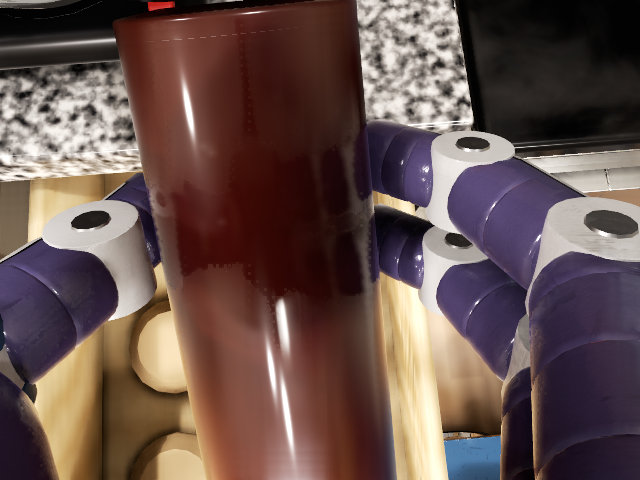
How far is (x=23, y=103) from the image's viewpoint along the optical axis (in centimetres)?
27.4

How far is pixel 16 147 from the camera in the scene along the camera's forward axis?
269 millimetres

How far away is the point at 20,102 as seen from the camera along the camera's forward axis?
0.27 meters

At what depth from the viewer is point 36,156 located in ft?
0.88

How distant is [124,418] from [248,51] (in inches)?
15.09

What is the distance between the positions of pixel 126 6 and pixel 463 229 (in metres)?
0.23

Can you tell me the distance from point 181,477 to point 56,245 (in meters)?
0.33

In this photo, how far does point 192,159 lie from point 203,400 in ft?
0.18

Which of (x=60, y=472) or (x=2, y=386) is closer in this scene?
(x=2, y=386)

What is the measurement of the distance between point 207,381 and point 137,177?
0.164 ft

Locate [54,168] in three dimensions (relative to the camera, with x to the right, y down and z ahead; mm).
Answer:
(-146, -39, 282)

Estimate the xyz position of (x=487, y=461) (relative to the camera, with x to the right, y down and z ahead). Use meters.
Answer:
(0.297, 0.392, 0.910)

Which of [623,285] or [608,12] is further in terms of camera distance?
[608,12]

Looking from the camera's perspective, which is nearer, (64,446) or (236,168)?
(236,168)

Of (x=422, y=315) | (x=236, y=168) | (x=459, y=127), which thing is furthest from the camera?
(x=422, y=315)

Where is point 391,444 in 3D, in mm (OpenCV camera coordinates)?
(19, 53, 134)

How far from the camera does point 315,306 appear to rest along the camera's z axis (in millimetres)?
99

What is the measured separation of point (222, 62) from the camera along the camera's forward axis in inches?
3.11

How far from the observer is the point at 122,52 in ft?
0.29

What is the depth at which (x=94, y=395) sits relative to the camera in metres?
0.38

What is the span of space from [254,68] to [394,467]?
11.0cm

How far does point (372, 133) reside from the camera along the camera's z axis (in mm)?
112

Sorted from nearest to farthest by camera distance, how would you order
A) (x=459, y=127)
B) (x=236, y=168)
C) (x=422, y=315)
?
(x=236, y=168) → (x=459, y=127) → (x=422, y=315)
